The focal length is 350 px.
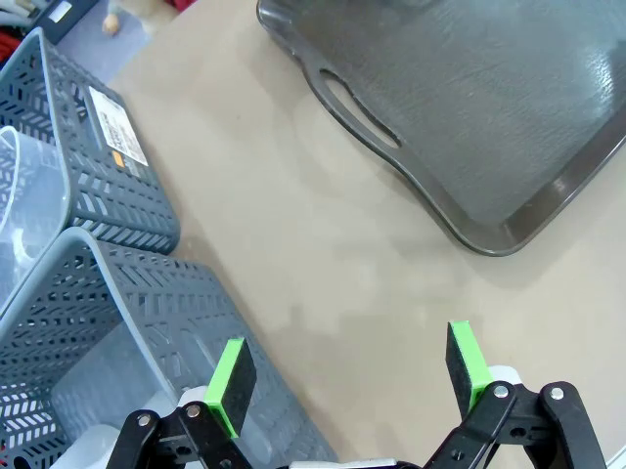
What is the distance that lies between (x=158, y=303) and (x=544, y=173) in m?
0.263

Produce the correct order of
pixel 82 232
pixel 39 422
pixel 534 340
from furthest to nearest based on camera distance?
1. pixel 39 422
2. pixel 534 340
3. pixel 82 232

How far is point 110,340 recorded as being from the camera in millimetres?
282

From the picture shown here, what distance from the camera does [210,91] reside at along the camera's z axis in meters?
0.288

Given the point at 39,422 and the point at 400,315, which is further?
the point at 39,422

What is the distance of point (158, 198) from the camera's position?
267 millimetres

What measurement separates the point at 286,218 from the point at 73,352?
9.43 inches

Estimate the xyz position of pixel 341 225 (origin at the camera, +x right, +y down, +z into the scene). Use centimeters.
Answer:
(1.9, -1.1, 25.0)

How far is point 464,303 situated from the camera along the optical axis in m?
0.226

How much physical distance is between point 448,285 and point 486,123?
12.1cm

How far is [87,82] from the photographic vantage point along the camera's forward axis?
0.249 meters

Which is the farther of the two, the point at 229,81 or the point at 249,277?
the point at 229,81

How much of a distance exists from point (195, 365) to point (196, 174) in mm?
173

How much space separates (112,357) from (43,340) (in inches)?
3.00

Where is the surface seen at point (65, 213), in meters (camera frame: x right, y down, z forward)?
(-0.130, -0.014, 0.152)

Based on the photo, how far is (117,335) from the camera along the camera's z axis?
28.1cm

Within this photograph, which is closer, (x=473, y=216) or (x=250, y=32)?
(x=473, y=216)

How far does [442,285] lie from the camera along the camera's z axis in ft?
0.756

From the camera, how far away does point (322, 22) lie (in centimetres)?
26.7

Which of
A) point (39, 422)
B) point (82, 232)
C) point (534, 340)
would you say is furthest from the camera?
point (39, 422)

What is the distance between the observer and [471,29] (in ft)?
0.776

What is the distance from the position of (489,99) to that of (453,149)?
0.053 metres

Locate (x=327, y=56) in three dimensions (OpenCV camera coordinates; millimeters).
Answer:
(9, -150, 263)
